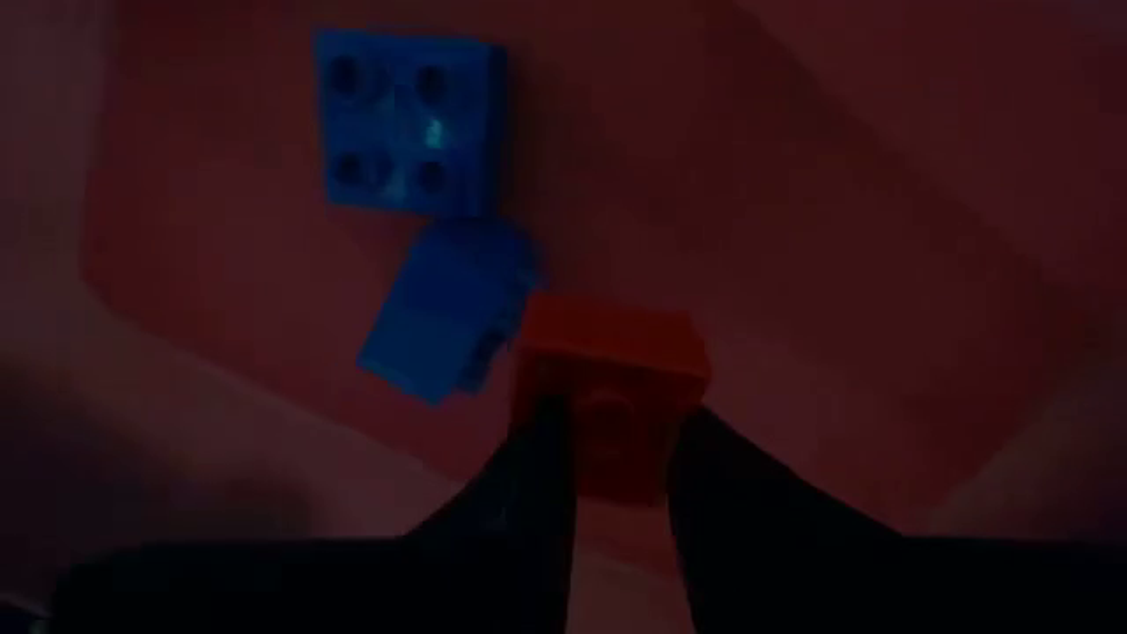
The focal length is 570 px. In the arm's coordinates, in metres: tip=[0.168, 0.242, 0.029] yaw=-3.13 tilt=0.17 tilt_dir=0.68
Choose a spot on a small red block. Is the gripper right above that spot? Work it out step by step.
Small red block: pixel (608, 372)
Spot straight below the gripper: (623, 416)
Offset right in the picture ≈ -0.003 m
Offset up in the picture ≈ 0.016 m
Picture right, in the arm's axes = (cos(yaw), sin(yaw)) = (cos(-3.13), sin(-3.13)) = (-1.000, -0.012)
Picture up, in the arm's axes = (-sin(yaw), cos(yaw)) = (0.012, -1.000)
Move = offset right × picture right + offset up × picture up = -0.003 × (-1.000, -0.012) + 0.016 × (0.012, -1.000) = (0.003, -0.016) m
Target = tip + move = (0.168, 0.242) + (0.003, -0.016) = (0.171, 0.226) m
Length of the move = √(0.003² + (-0.016)²) = 0.016 m
Lined up (within 0.02 m)? 0.016 < 0.02, so yes
